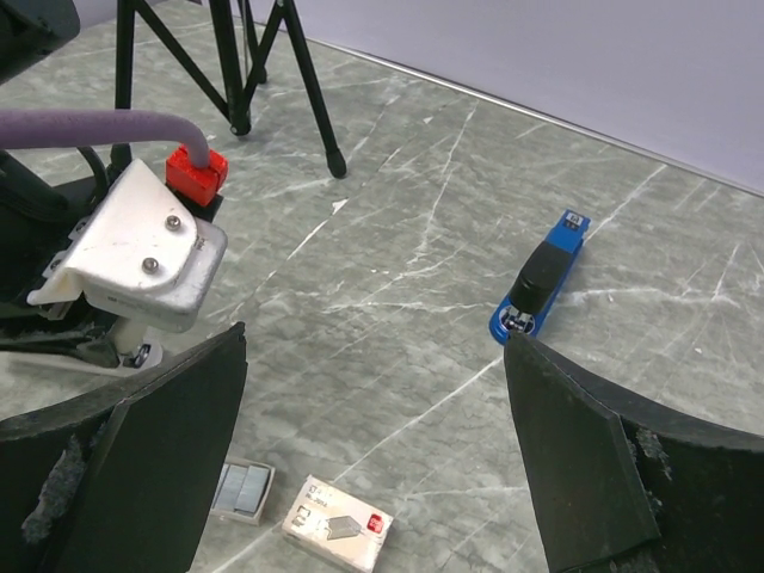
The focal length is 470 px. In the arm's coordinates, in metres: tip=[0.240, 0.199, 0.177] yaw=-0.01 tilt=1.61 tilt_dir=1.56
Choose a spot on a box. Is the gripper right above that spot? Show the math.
Box: at (327, 522)
Spot straight below the gripper: (366, 499)
Error right in the image ≈ -0.021 m
Error up in the image ≈ -0.013 m
Image right, in the arm's axes = (cos(yaw), sin(yaw)) = (cos(-0.01), sin(-0.01)) = (1.000, -0.010)
Image up, in the arm's axes = (-sin(yaw), cos(yaw)) = (0.010, 1.000)
Move = error right * image right + error up * image up = -0.021 * (1.000, -0.010) + (-0.013) * (0.010, 1.000) = (-0.021, -0.013) m
Target = tip + move = (0.240, 0.199) + (-0.021, -0.013) = (0.219, 0.186) m
Length of the move = sqrt((-0.021)^2 + (-0.013)^2) = 0.025 m
Lined up (within 0.02 m)? 0.025 >= 0.02, so no
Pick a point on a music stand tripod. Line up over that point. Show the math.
Music stand tripod: at (234, 106)
Spot straight below the gripper: (366, 499)
Error right in the image ≈ -0.151 m
Error up in the image ≈ 0.367 m
Image right, in the arm's axes = (cos(yaw), sin(yaw)) = (cos(-0.01), sin(-0.01)) = (1.000, -0.010)
Image up, in the arm's axes = (-sin(yaw), cos(yaw)) = (0.010, 1.000)
Move = error right * image right + error up * image up = -0.151 * (1.000, -0.010) + 0.367 * (0.010, 1.000) = (-0.147, 0.369) m
Target = tip + move = (0.240, 0.199) + (-0.147, 0.369) = (0.093, 0.568) m
Length of the move = sqrt((-0.147)^2 + 0.369^2) = 0.397 m
Lined up before the move (within 0.02 m)? 0.397 >= 0.02, so no
